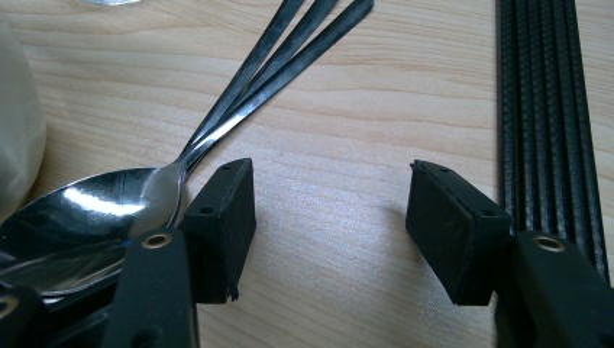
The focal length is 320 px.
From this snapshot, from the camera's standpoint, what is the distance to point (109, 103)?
13.2cm

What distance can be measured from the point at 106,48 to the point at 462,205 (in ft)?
0.547

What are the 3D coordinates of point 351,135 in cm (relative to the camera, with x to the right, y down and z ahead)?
(1.8, -1.5, 12.6)

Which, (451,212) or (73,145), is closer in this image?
(451,212)

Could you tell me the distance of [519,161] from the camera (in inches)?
4.69

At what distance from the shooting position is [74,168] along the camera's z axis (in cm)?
11.7

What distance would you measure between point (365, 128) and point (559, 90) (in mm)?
88

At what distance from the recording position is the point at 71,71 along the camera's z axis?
5.58 inches

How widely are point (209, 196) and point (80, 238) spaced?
0.146 feet

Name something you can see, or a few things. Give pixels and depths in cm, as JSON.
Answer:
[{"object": "black ribbed strip", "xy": [546, 109], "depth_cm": 13.1}]

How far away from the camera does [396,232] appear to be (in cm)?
10.6

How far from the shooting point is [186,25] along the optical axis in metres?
0.158

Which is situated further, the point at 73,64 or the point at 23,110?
the point at 73,64

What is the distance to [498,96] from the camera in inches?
5.38

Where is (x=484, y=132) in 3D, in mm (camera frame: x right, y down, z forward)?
(72, -17, 127)

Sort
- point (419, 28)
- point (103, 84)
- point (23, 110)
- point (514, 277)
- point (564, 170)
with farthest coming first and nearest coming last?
point (419, 28)
point (103, 84)
point (564, 170)
point (23, 110)
point (514, 277)

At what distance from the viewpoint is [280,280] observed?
9.9 centimetres

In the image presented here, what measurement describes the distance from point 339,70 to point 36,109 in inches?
4.46
